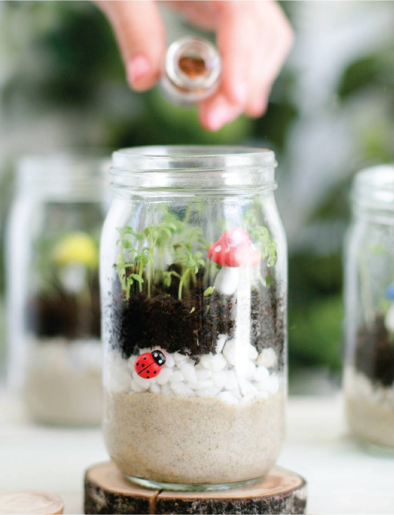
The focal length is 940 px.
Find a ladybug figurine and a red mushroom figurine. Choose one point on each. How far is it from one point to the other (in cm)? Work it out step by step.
Ladybug figurine: pixel (149, 364), depth: about 43.8 cm
Red mushroom figurine: pixel (232, 258), depth: about 44.0 cm
Difference in the image plane: about 6.3 cm
Depth difference = 44.0 - 43.8 = 0.2 cm
Straight-line distance = sqrt(difference in the image plane^2 + depth difference^2) = sqrt(6.3^2 + 0.2^2) = 6.3 cm
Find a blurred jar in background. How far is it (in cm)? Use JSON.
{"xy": [57, 286], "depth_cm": 64.5}
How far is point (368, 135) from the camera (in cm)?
89.1
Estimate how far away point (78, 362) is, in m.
0.628
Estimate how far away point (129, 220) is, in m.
0.463
